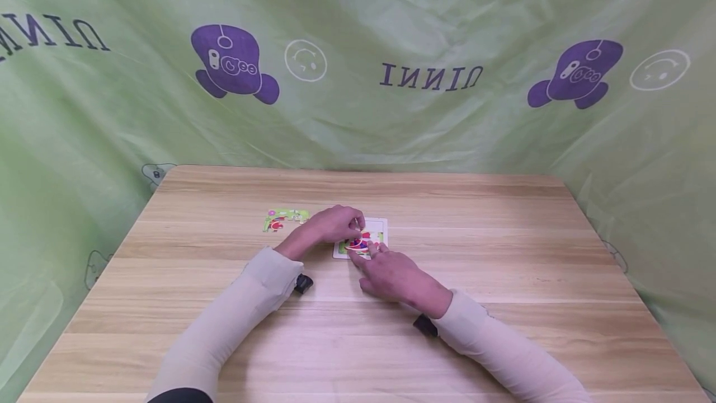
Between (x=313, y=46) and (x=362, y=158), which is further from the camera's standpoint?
(x=362, y=158)

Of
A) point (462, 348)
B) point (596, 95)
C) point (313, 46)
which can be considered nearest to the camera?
point (462, 348)

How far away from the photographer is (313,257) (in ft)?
1.708

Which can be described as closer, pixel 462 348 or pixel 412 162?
pixel 462 348

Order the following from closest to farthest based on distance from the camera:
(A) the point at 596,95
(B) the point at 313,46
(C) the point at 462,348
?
(C) the point at 462,348, (B) the point at 313,46, (A) the point at 596,95

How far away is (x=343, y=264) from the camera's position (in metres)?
0.511

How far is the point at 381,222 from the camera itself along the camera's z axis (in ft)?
1.876

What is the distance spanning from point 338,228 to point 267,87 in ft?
1.011

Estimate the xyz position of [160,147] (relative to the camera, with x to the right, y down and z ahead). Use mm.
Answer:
(-464, -140, 609)

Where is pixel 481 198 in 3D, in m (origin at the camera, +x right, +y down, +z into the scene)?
(0.297, -0.009, 0.632)

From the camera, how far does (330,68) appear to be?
0.446 metres

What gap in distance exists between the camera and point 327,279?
492 mm

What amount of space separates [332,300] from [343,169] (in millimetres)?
350

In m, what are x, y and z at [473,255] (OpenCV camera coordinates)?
(0.235, 0.121, 0.533)

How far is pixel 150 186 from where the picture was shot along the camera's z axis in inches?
26.03

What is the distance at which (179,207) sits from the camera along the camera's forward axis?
580mm

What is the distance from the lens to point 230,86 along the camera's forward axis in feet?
1.500

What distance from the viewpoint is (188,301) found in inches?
17.62

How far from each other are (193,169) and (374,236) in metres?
0.480

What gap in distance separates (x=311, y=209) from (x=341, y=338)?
0.290 m

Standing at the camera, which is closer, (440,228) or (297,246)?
(297,246)

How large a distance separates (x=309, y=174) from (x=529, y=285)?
0.539 m

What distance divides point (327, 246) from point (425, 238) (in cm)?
20.8
